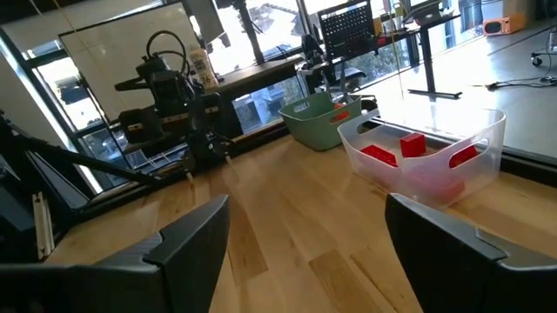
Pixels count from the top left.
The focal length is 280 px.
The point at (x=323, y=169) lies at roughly 1.7 ft from the camera.
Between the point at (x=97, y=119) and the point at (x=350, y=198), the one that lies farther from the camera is the point at (x=97, y=119).
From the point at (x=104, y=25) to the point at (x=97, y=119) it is 3.3 ft.
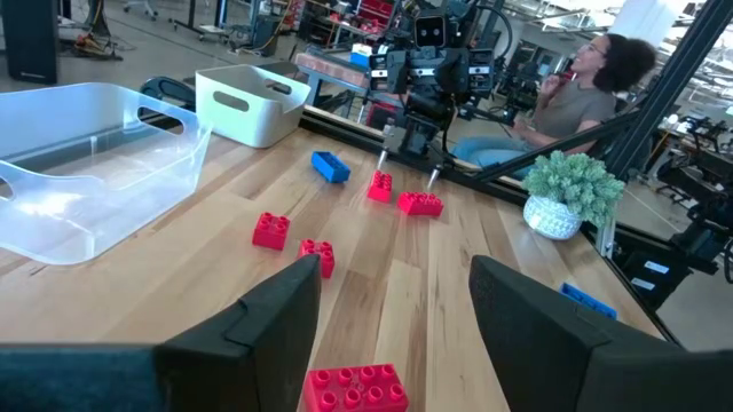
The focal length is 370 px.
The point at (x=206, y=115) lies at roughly 1.9 ft from the camera.
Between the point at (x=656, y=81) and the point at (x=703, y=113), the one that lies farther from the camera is the point at (x=703, y=113).
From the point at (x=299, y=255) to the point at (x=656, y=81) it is 2.2 ft.
